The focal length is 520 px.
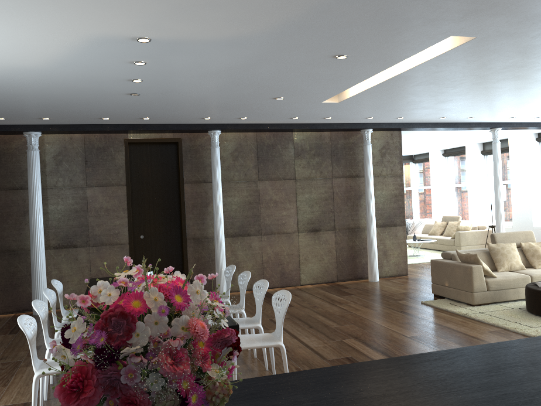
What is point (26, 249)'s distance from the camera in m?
8.44

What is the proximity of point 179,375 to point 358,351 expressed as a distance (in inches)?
175

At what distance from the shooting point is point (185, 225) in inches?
361

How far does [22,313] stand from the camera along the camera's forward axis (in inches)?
329

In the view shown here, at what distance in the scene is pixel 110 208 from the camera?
881 cm

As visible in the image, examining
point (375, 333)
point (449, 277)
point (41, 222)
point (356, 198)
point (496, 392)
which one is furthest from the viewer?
point (356, 198)

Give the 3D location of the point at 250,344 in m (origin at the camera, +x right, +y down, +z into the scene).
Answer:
(-0.17, 1.17, 4.33)

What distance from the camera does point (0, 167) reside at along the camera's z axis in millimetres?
8338

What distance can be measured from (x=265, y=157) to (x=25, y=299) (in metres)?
4.73

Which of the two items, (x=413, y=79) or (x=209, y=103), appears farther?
(x=209, y=103)

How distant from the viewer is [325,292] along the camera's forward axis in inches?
354

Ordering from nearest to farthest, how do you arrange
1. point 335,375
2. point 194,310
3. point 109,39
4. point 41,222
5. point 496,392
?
point 194,310
point 496,392
point 335,375
point 109,39
point 41,222

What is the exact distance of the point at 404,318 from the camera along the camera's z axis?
6.86m

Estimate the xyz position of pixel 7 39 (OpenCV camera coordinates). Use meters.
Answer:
(-2.07, -1.29, 4.06)

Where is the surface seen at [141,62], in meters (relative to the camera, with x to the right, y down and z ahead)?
(-1.21, -1.32, 4.89)

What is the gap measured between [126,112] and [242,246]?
10.9 ft

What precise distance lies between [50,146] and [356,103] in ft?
16.5

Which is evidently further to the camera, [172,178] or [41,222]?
[172,178]

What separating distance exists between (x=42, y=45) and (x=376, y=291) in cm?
655

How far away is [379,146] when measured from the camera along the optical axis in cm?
1027

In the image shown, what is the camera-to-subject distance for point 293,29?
4164mm

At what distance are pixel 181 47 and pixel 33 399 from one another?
3.03 metres

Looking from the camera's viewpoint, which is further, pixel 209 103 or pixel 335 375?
pixel 209 103
